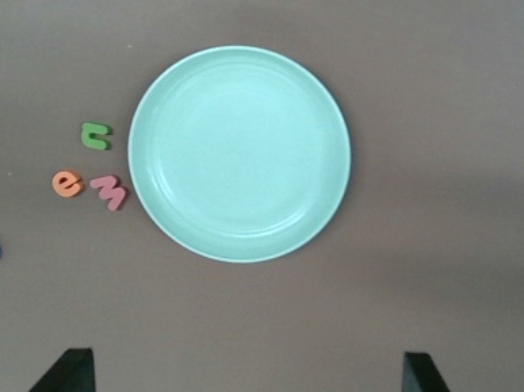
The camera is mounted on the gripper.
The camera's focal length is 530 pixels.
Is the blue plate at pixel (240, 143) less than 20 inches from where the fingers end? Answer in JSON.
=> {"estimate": true}
